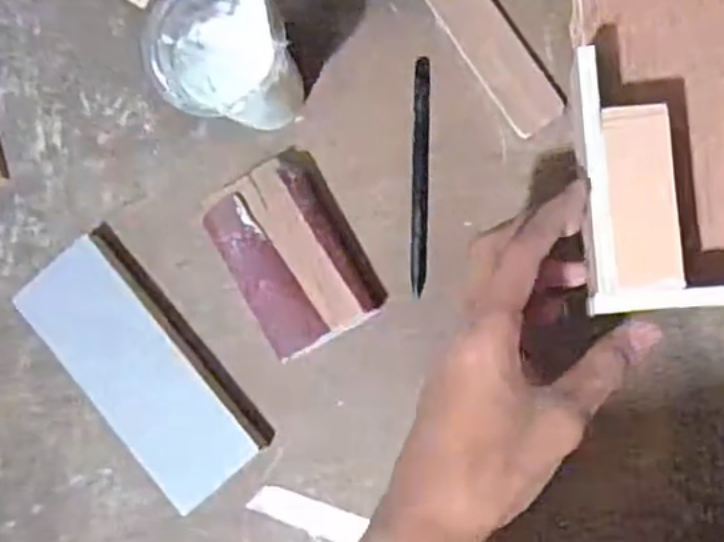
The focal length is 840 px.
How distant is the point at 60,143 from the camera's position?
21.56 inches

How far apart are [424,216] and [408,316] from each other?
6.0cm

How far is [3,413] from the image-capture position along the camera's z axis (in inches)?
21.39

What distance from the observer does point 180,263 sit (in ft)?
1.700

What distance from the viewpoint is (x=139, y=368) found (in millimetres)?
512

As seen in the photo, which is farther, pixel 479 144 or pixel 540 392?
pixel 479 144

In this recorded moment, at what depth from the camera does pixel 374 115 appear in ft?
1.676

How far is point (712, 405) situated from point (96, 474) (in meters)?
0.375

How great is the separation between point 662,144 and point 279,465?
28.9 centimetres

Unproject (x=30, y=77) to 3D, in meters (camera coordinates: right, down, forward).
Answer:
(-0.207, -0.120, 0.551)

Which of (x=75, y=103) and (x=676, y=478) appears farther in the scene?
(x=75, y=103)

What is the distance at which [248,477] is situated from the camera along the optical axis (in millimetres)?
510

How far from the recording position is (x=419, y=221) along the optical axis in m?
0.500

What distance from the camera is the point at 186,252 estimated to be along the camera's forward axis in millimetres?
519

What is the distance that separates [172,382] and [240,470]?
0.218 ft

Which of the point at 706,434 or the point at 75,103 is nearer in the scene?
the point at 706,434

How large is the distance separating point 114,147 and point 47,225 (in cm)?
6.5

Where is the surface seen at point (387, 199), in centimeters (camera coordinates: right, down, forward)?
(1.6, -4.2, 50.3)

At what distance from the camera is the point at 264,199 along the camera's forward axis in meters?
0.496

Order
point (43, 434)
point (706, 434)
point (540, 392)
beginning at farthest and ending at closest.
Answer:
point (43, 434) → point (706, 434) → point (540, 392)

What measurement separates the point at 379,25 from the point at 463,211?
12.2 cm

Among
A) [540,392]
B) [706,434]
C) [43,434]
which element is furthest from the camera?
[43,434]

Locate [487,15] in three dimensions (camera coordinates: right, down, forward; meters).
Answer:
(0.074, -0.150, 0.498)
